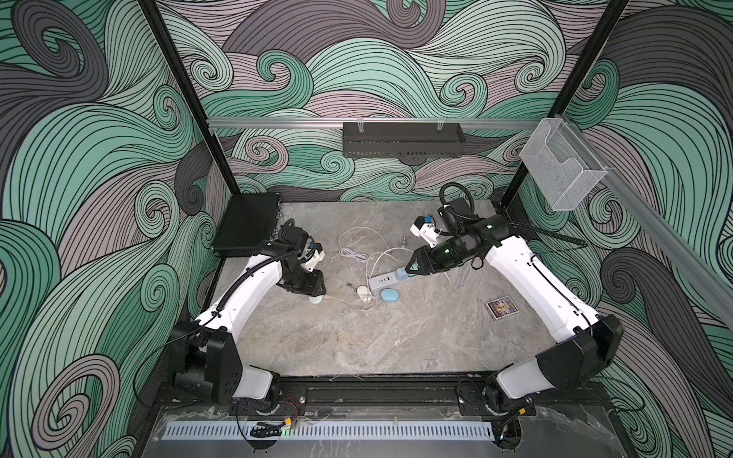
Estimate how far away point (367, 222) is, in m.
1.167
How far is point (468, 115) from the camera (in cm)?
96.7
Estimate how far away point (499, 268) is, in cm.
51.9
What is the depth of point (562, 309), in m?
0.434
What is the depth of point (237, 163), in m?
1.119
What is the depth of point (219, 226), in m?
1.084
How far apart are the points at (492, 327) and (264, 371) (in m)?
0.688
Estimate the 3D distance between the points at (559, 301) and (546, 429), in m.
0.511
